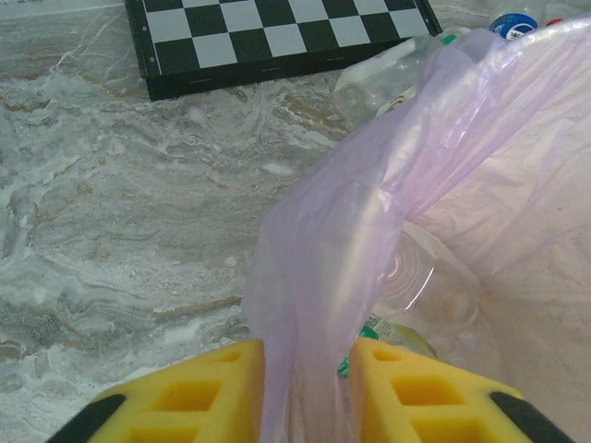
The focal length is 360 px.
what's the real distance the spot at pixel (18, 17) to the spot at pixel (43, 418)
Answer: I get 425 mm.
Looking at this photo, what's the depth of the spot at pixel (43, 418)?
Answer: About 310 mm from the camera.
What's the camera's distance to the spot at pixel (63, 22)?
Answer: The spot at pixel (63, 22) sits about 414 mm away.
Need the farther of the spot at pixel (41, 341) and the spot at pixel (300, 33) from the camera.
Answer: The farther one is the spot at pixel (300, 33).
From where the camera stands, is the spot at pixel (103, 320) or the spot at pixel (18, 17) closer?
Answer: The spot at pixel (103, 320), by the look of it.
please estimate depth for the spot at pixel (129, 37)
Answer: Its depth is about 421 mm.
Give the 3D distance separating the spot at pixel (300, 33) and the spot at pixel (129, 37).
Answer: Estimated: 201 mm.
